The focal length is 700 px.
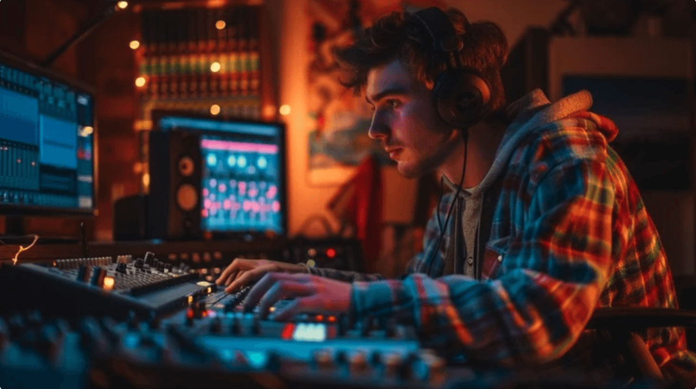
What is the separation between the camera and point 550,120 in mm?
1213

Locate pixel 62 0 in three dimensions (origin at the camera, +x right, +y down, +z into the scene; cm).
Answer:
(-148, -101, 363)

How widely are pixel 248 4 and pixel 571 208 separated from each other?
11.4 feet

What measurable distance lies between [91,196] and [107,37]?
2.71m

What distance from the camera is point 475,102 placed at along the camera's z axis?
125cm

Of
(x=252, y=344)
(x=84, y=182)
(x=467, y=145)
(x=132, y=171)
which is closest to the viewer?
(x=252, y=344)

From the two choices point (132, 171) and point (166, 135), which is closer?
point (166, 135)

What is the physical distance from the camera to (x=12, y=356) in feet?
2.04

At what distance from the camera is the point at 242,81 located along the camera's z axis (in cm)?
413

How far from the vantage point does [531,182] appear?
1.12m

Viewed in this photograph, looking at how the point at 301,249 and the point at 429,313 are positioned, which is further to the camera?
the point at 301,249

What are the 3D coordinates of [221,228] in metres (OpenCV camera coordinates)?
(-0.41, 0.11, 2.30)

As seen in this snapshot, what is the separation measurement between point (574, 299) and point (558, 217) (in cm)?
13

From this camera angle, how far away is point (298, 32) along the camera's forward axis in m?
4.50

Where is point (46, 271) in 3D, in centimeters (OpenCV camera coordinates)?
(-40, 10, 92)

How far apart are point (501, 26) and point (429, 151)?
3278mm

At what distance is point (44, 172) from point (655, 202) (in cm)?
304

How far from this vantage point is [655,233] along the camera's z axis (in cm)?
131

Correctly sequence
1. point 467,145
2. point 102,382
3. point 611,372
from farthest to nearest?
point 467,145, point 611,372, point 102,382

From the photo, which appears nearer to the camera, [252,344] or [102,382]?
[102,382]

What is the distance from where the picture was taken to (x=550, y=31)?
146 inches

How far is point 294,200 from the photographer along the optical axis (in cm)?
445

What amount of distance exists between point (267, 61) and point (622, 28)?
200 cm
